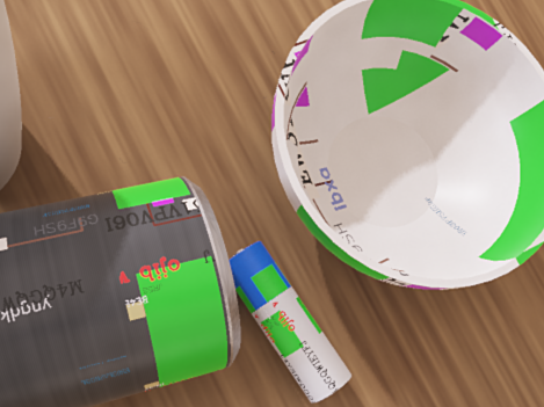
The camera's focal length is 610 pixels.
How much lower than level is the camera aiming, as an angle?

69 deg.

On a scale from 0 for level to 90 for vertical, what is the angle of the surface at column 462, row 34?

76 deg.

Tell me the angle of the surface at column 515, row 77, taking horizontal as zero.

79 deg.

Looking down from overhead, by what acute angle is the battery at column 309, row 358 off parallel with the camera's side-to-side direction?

55 deg.

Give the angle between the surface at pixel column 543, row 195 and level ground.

80 deg.

